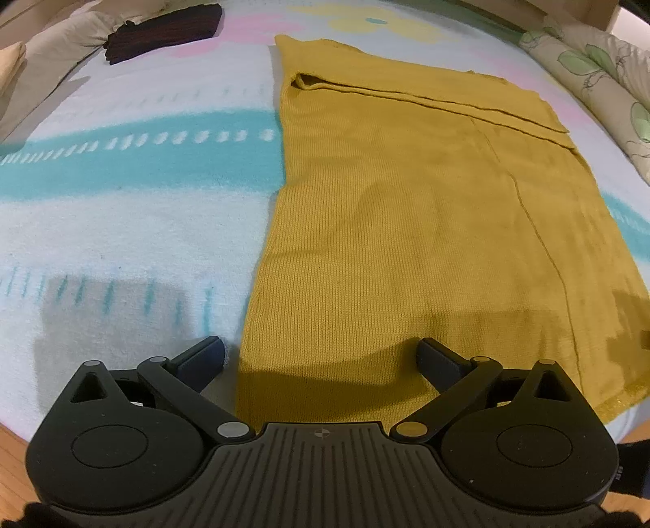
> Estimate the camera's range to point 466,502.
3.8 cm
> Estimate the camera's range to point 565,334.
15.6 cm
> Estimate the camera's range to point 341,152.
20.8 cm
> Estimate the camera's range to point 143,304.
14.0 cm
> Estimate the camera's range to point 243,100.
23.8 cm
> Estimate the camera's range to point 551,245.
19.3 cm
